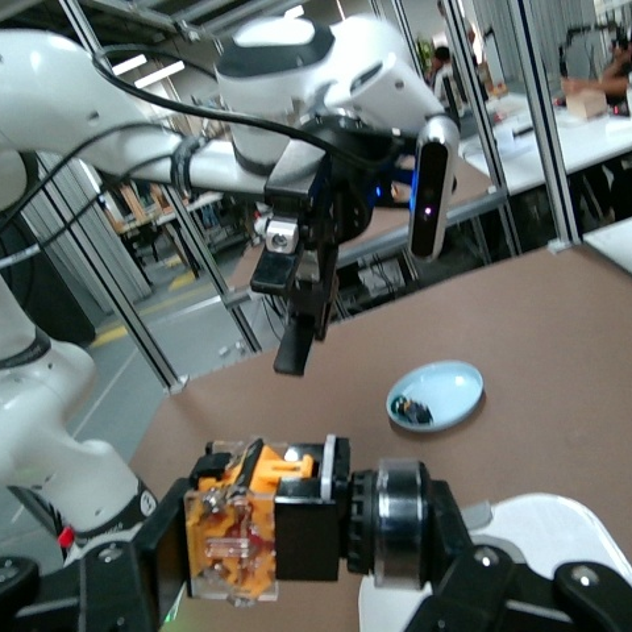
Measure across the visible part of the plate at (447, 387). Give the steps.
True size ≈ 18.7 cm
Opposite edges: (391, 419), (480, 374)
Size in pixels = √((480 - 391)² + (419 - 374)²) = 100 px
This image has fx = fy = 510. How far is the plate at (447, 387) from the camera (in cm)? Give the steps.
Distance from the camera = focal length × true size / size in pixels = 510 × 18.7 / 100 = 95.4 cm
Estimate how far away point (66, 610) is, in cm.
10.1
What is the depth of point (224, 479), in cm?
13.7
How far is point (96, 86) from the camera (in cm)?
45.0
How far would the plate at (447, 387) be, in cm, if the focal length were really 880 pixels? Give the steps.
Distance from the camera = focal length × true size / size in pixels = 880 × 18.7 / 100 = 164.6 cm
